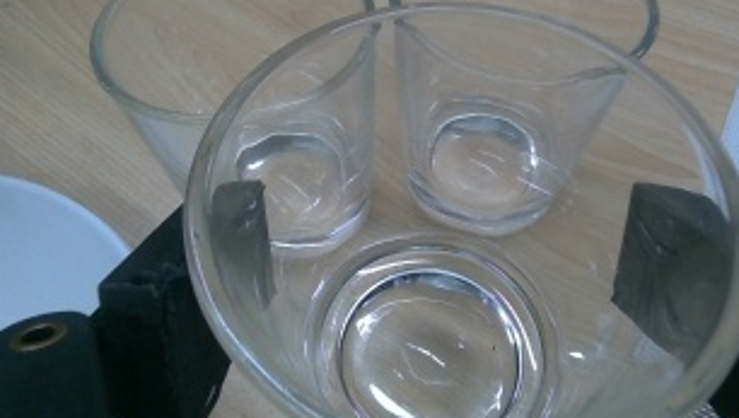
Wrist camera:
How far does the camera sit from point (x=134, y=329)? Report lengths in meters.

Approximately 0.070 m.

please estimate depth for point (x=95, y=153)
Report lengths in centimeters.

Approximately 22.2 cm.

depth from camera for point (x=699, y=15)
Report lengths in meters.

Approximately 0.259 m.

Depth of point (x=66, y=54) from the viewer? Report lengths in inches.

Approximately 10.1 in.

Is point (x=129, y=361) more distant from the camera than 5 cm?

Yes.

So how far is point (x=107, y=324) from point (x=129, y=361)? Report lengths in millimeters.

Approximately 6 mm.

